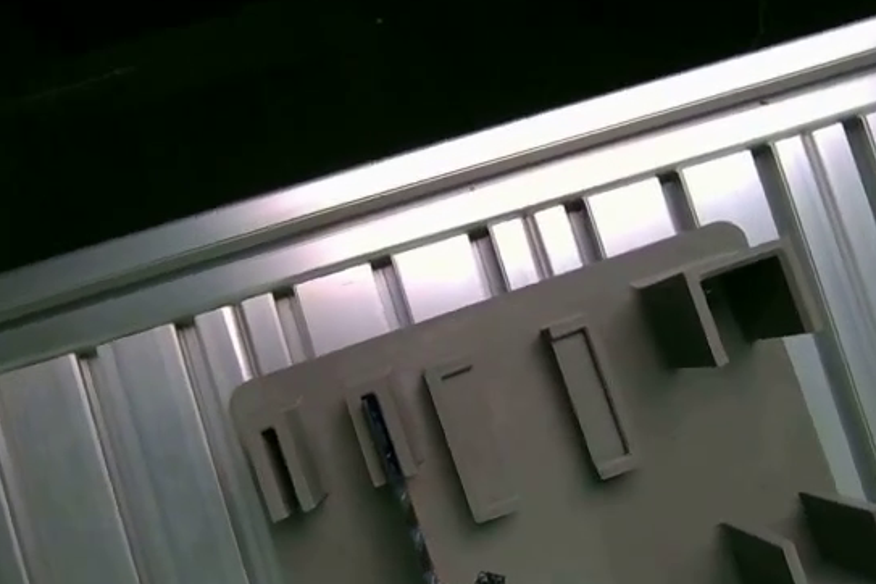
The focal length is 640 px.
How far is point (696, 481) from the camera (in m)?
0.240
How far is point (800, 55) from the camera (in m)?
0.254
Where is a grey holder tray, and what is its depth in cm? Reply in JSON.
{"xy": [578, 467], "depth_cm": 23.9}
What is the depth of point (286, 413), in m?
0.220
